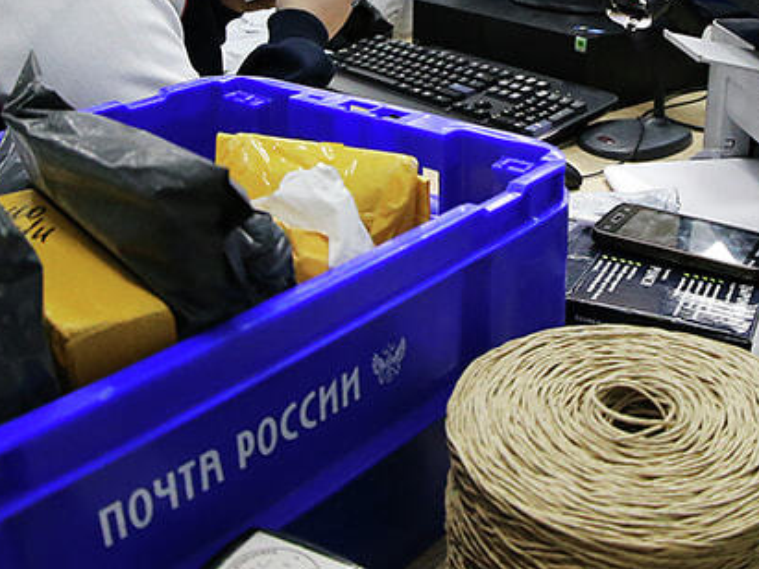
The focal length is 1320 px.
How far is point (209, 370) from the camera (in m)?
0.71
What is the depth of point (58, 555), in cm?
66.5
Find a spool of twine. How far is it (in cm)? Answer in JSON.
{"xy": [617, 521], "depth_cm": 68.1}
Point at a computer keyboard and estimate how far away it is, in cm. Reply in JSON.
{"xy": [469, 87], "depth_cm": 152.1}
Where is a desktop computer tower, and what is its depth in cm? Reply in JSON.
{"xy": [560, 43], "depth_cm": 159.1}
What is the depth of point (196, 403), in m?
0.71
